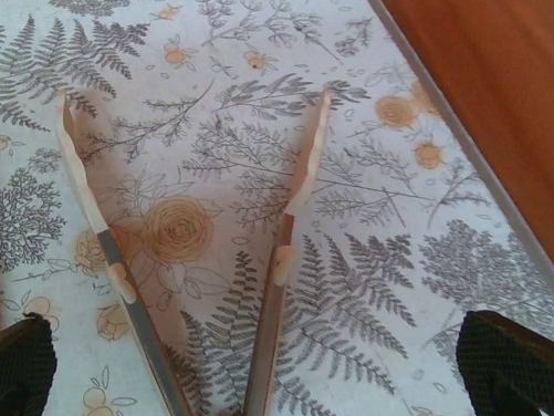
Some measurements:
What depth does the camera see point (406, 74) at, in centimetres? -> Its depth is about 32.6 cm.
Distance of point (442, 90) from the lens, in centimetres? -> That's 37.1 cm.
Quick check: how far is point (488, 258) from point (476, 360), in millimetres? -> About 192 mm.
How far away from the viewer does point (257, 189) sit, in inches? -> Its depth is about 10.1 in.
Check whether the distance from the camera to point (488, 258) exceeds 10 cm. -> yes
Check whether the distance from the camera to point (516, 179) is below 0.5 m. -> yes
